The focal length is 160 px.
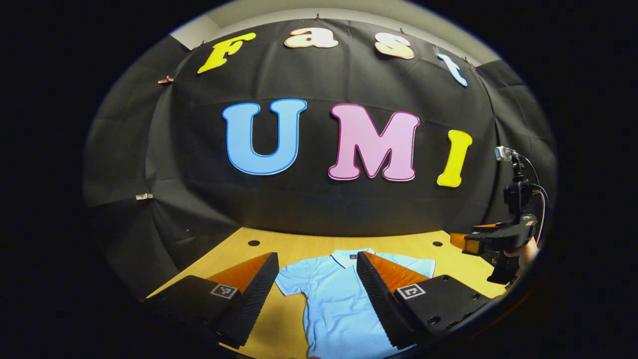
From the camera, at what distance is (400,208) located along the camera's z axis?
1.964 feet

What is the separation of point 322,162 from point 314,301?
19.59 inches

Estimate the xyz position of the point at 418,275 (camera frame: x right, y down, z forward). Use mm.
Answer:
(74, 78, 79)

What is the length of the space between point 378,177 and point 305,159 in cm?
27.9

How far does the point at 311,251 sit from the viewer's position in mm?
561

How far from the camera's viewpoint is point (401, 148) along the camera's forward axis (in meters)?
0.517

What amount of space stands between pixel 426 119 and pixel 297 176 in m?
0.580

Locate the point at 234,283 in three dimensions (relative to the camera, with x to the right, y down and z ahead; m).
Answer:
(-0.058, 0.080, 0.079)

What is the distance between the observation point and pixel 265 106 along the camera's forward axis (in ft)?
1.678

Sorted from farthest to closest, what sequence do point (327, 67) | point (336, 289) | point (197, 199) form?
point (197, 199) > point (327, 67) > point (336, 289)

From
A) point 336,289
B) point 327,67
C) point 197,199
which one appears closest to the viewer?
point 336,289

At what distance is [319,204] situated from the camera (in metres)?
0.620

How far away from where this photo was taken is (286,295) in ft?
1.057

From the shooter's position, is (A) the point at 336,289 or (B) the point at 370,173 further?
(B) the point at 370,173

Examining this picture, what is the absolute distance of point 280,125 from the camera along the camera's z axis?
524 mm

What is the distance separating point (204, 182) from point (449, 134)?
1.113 metres

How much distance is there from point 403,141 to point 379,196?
0.261 meters

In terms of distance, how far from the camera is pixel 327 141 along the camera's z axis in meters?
0.534

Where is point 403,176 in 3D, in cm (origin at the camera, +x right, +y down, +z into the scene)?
(32.8, -2.7, 54.5)

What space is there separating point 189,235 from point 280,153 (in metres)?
0.701

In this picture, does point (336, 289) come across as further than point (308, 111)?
No

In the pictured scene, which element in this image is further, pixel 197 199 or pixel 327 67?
pixel 197 199

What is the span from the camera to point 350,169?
0.551 m
